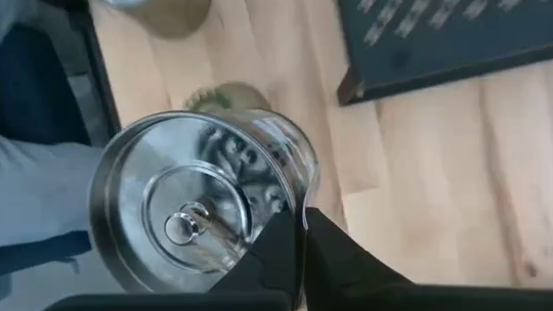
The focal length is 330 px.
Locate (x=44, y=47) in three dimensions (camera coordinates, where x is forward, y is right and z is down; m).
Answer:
(0.667, -0.481, -0.224)

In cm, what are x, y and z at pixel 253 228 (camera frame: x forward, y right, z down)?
(11.9, -0.8, 2.6)

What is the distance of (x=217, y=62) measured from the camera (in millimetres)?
318

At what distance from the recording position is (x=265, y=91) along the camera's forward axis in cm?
31.6

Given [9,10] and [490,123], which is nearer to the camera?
[490,123]

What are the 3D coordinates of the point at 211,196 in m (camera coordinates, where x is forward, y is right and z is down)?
(0.121, -0.024, 0.015)

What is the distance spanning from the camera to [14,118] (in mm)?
624

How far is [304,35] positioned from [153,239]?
244mm

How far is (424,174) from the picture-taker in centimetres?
31.1

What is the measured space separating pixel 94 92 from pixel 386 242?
326mm

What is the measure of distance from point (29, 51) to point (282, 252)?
0.789 m

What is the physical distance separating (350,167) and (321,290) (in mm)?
251

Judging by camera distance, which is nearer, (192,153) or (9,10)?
(192,153)

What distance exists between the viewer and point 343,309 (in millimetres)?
60

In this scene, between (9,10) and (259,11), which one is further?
(9,10)

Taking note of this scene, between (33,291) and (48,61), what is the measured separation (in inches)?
28.96

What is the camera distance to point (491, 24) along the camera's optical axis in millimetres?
169

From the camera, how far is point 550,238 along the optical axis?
30.7 cm

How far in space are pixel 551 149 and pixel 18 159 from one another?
746 mm

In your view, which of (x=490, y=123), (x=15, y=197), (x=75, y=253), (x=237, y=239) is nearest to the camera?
(x=237, y=239)

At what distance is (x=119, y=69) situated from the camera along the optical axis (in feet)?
1.069

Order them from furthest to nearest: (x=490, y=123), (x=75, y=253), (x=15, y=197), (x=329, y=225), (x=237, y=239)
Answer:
(x=75, y=253)
(x=15, y=197)
(x=490, y=123)
(x=237, y=239)
(x=329, y=225)

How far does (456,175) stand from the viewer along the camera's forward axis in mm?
309
